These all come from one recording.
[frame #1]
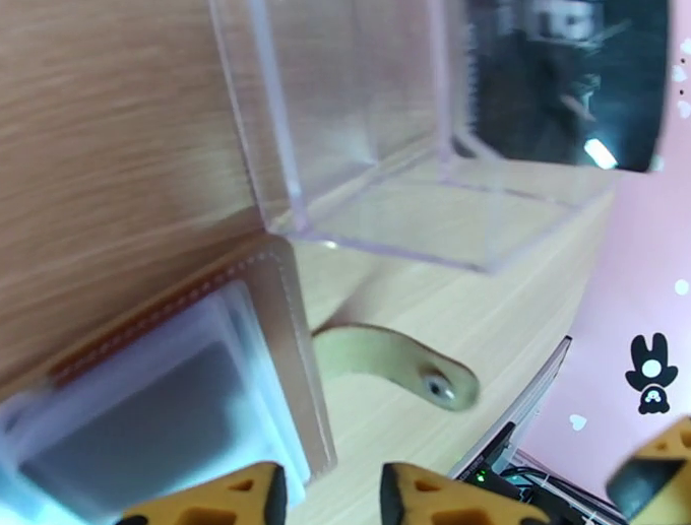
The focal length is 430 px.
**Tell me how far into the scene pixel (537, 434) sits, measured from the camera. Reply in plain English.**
It's about 68.1 centimeters away.

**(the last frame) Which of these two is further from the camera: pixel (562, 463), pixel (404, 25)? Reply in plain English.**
That would be pixel (562, 463).

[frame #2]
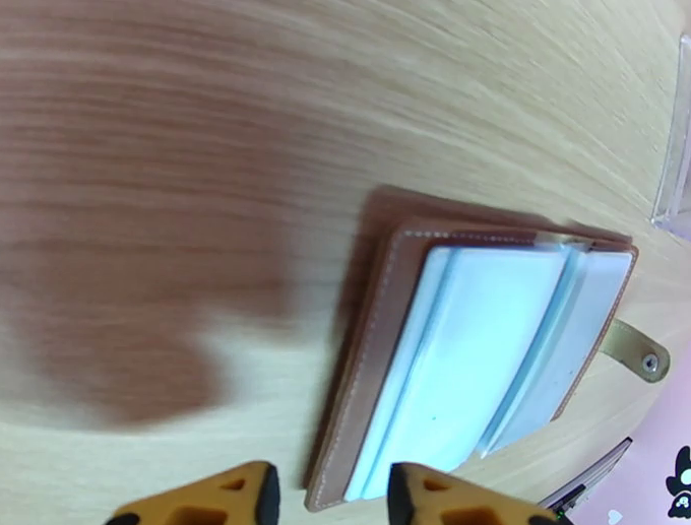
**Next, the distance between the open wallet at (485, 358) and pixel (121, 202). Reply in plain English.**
Approximately 11.1 centimeters.

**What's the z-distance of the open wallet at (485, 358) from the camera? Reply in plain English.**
Its depth is about 12.8 centimeters.

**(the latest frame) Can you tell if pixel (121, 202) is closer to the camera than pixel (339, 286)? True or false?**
true

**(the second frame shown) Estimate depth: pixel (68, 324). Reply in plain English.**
That's 7.2 centimeters.

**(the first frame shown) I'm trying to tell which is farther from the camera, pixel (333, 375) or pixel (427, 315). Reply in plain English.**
Pixel (427, 315) sits farther back.

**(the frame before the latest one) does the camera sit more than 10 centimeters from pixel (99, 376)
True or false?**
false

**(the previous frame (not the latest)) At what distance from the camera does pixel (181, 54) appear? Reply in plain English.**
That's 6.4 centimeters.

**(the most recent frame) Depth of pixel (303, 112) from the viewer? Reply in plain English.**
It's 7.7 centimeters away.

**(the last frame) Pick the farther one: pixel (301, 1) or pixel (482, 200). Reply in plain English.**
The farther one is pixel (482, 200).

